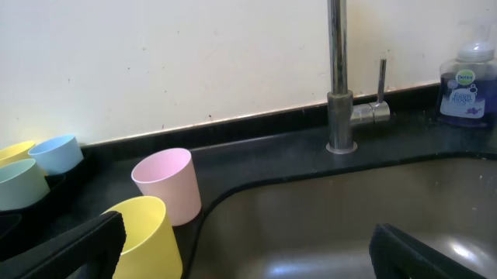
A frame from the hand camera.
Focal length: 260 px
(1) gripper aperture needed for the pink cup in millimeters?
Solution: about 66 mm
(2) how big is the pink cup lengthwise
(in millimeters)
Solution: about 99 mm
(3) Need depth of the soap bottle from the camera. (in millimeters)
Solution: about 380 mm
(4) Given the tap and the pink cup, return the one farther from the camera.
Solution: the tap
